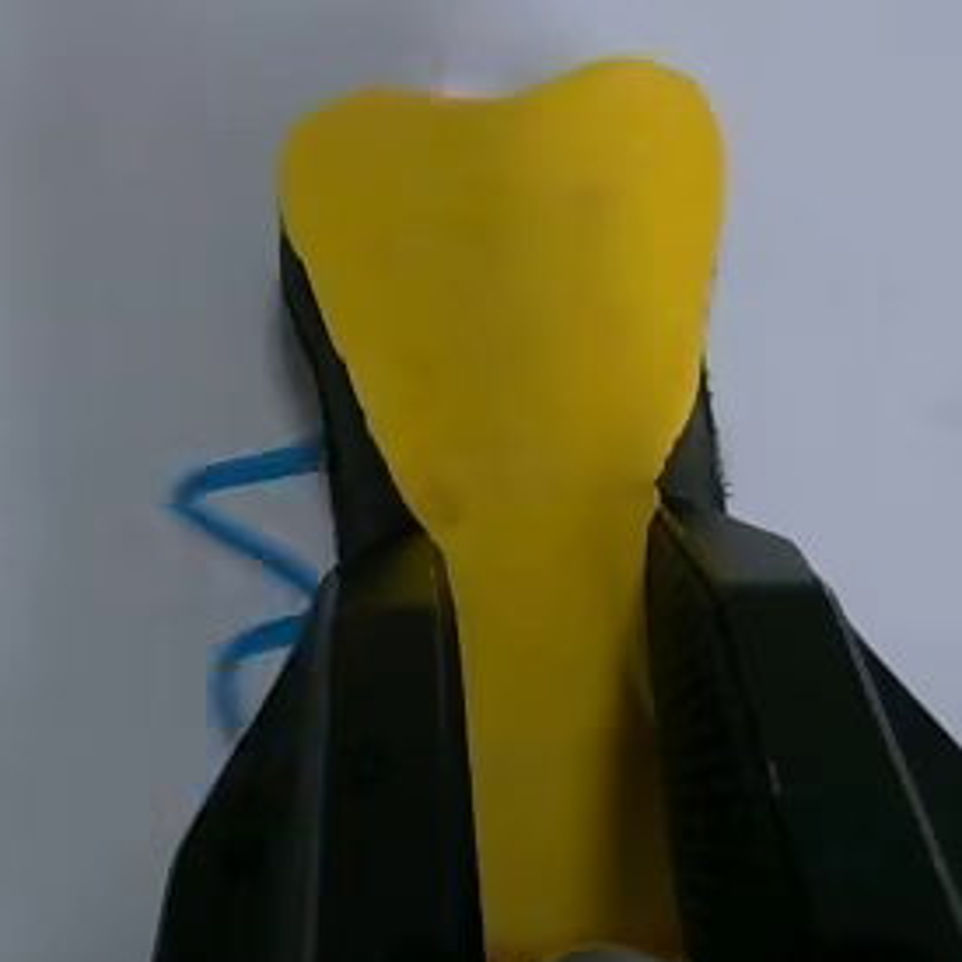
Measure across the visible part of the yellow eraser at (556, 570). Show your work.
Physical size ~ 6.4 cm
Endpoints: (493, 100), (607, 946)
Size in the image = sqrt((607 - 493)**2 + (946 - 100)**2) = 854 px
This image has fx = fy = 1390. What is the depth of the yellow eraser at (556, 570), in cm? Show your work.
Depth = focal length * physical size / size in the image = 1390 * 6.4 / 854 = 10.4 cm
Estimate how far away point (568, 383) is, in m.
0.10
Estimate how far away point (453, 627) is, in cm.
7.9
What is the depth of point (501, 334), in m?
0.10
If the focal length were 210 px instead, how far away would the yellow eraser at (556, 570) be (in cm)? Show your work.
Depth = focal length * physical size / size in the image = 210 * 6.4 / 854 = 1.6 cm
